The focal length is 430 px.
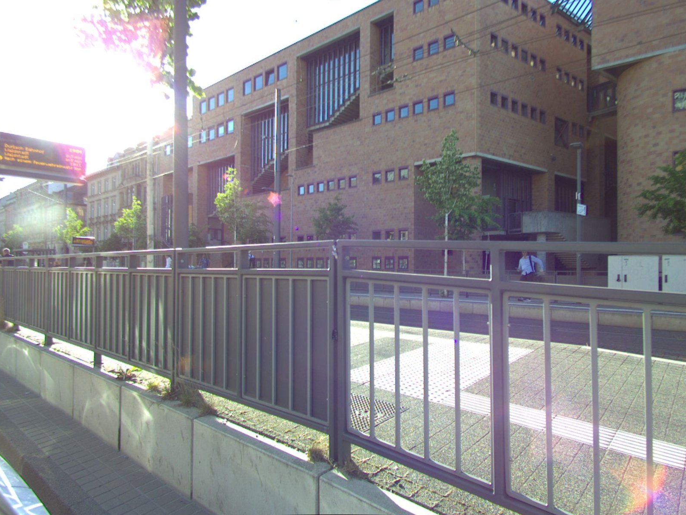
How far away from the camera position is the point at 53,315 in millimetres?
4497

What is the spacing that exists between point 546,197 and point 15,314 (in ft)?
111

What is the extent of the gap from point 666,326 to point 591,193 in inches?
1316

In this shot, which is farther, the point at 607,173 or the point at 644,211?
the point at 607,173

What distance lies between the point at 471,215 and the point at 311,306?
1357cm

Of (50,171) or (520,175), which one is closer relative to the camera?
(50,171)

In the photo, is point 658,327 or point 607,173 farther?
point 607,173

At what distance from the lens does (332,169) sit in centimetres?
3569

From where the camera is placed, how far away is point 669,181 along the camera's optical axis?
19.2 meters

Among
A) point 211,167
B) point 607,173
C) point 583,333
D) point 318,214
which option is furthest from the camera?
point 211,167

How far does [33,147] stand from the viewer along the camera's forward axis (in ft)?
27.7

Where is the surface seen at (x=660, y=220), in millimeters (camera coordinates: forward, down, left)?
(23962, -2000, -17600)

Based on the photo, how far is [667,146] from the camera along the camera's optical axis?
2372cm

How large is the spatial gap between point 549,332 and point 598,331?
1281 mm

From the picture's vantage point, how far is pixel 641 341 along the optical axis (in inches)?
301

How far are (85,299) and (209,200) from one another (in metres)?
48.8

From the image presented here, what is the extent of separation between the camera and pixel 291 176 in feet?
128

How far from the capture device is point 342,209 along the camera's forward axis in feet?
105

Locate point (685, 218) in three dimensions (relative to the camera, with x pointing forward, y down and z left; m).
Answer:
(19.02, -1.69, -15.11)

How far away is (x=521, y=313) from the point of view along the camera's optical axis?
10927 millimetres

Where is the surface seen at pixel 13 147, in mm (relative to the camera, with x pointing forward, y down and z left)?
(8167, -2064, 6342)

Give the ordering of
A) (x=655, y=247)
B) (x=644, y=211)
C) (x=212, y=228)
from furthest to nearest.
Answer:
(x=212, y=228) > (x=655, y=247) > (x=644, y=211)

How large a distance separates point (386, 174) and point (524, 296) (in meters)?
20.2
